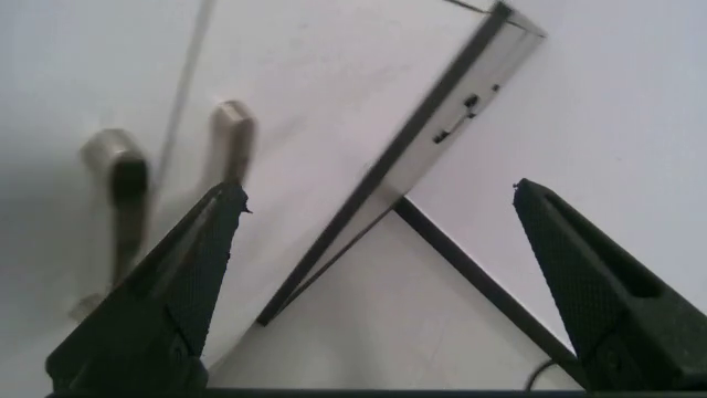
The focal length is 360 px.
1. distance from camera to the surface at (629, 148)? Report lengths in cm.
109.9 cm
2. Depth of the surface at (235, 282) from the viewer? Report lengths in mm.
363 mm
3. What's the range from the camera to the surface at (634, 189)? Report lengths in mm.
1088 mm
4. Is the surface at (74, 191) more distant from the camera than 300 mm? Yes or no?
No
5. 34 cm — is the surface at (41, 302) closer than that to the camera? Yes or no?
Yes
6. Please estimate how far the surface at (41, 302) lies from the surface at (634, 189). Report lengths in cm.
138.1 cm
